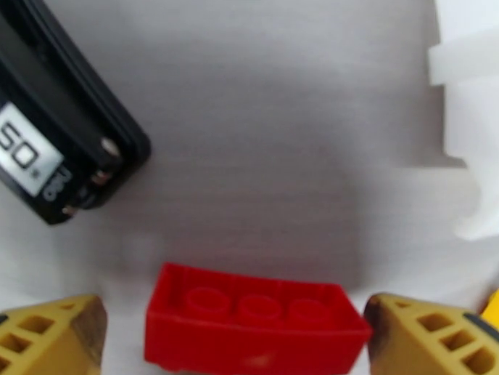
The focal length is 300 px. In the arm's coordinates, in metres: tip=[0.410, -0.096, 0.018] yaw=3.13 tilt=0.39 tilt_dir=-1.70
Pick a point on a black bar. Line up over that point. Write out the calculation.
Black bar: at (26, 97)
Spot straight below the gripper: (236, 318)
Offset right in the image ~ -0.047 m
Offset up in the image ~ 0.066 m
Image right, in the arm's axes = (cos(yaw), sin(yaw)) = (cos(3.13), sin(3.13)) = (-1.000, 0.012)
Image up, in the arm's axes = (-sin(yaw), cos(yaw)) = (-0.012, -1.000)
Move = offset right * image right + offset up * image up = -0.047 * (-1.000, 0.012) + 0.066 * (-0.012, -1.000) = (0.046, -0.067) m
Target = tip + move = (0.410, -0.096) + (0.046, -0.067) = (0.456, -0.163) m
Distance to move = sqrt(0.046**2 + (-0.067)**2) = 0.081 m
Lined up before the move (within 0.02 m)? 0.081 >= 0.02, so no
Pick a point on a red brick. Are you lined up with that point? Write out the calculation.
Red brick: at (254, 329)
Spot straight below the gripper: (236, 318)
Offset right in the image ~ 0.002 m
Offset up in the image ~ 0.011 m (measured in the arm's xy plane; from this camera angle, the point appears below the landing spot)
Image right, in the arm's axes = (cos(yaw), sin(yaw)) = (cos(3.13), sin(3.13)) = (-1.000, 0.012)
Image up, in the arm's axes = (-sin(yaw), cos(yaw)) = (-0.012, -1.000)
Move = offset right * image right + offset up * image up = 0.002 * (-1.000, 0.012) + 0.011 * (-0.012, -1.000) = (-0.002, -0.011) m
Target = tip + move = (0.410, -0.096) + (-0.002, -0.011) = (0.408, -0.107) m
Distance to move = sqrt((-0.002)**2 + (-0.011)**2) = 0.011 m
Lined up (within 0.02 m)? 0.011 < 0.02, so yes
